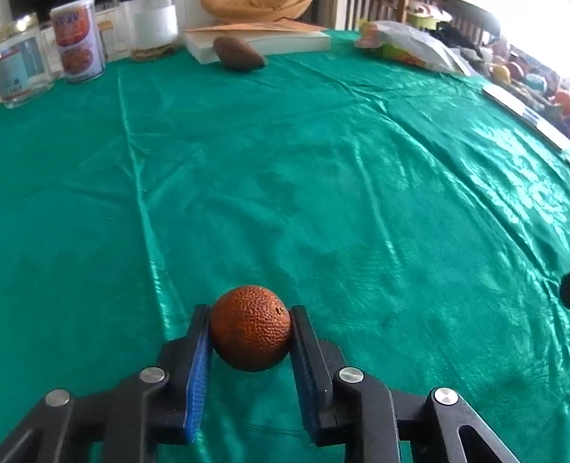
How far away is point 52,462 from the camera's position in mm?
36

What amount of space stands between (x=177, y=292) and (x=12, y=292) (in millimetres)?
107

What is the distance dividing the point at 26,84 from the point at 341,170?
0.435m

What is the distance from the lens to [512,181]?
0.798 ft

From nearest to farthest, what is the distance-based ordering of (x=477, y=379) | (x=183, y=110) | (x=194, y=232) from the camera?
(x=477, y=379) < (x=194, y=232) < (x=183, y=110)

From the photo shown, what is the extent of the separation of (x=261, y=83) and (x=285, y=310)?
289mm

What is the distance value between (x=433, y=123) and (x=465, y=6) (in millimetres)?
3187

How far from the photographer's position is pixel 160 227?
17.8 cm

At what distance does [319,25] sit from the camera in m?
2.118

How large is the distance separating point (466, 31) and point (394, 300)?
11.039 feet

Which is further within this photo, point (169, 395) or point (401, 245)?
point (401, 245)

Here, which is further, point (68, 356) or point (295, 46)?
point (295, 46)

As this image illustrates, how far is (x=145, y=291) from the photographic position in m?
0.148

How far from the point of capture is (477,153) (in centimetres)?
26.6

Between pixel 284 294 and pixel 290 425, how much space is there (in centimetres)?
6.4

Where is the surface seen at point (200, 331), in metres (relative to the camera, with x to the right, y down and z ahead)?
(-0.026, 0.032, 0.095)

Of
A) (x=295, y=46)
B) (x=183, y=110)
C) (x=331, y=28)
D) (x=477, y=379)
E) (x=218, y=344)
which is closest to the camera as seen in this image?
(x=218, y=344)

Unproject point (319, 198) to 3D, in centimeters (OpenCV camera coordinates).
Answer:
(2.2, -2.1, 20.3)

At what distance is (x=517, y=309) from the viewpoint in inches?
6.04

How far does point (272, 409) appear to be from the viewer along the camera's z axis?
11.6 centimetres

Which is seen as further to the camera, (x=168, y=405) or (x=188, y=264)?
(x=188, y=264)

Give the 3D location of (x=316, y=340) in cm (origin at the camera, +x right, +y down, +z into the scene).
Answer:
(1.0, 3.3, 9.4)

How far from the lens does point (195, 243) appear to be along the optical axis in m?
0.172
